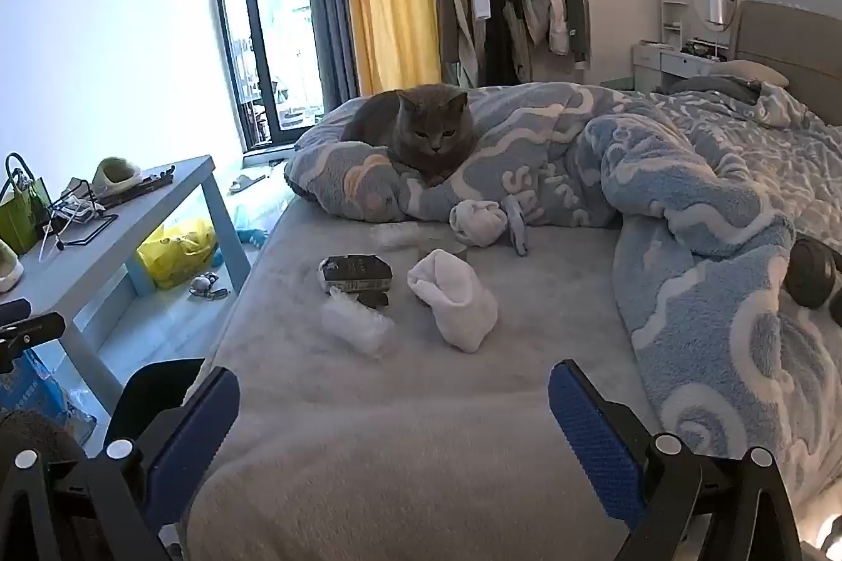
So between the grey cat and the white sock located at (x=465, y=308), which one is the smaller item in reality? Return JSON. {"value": "white sock"}
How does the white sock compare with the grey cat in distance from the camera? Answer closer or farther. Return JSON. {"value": "closer"}
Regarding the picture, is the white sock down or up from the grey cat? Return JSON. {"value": "down"}
